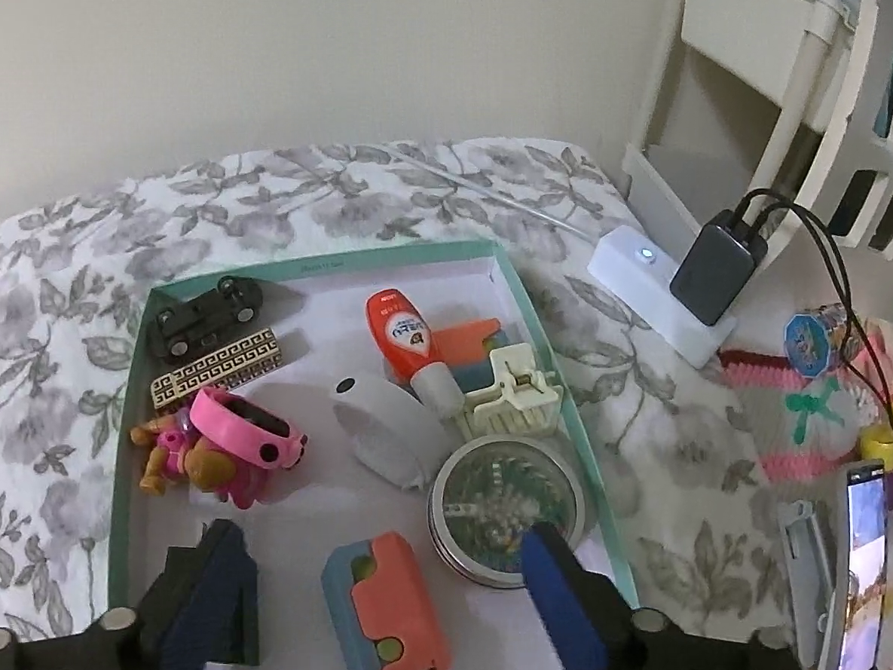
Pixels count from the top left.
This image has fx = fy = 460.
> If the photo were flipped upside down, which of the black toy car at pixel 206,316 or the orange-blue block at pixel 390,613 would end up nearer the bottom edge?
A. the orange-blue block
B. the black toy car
B
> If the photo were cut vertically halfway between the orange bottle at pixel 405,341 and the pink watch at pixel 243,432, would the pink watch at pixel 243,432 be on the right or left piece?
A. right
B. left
B
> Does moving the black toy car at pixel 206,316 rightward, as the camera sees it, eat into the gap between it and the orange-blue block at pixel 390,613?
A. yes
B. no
A
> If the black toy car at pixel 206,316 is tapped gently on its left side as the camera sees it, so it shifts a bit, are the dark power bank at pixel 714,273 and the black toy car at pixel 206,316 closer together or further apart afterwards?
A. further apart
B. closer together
B
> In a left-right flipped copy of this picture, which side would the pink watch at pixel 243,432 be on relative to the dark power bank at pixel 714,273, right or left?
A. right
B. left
A
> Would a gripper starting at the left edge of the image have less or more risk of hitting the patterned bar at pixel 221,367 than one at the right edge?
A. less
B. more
B
